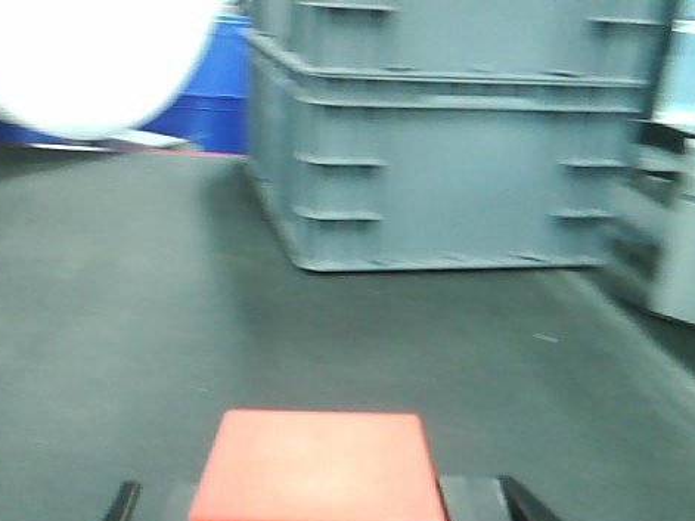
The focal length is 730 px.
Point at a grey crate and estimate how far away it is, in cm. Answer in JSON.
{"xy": [480, 173], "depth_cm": 87.2}
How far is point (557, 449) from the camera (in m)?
0.578
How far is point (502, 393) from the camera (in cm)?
65.1
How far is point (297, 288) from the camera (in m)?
0.844
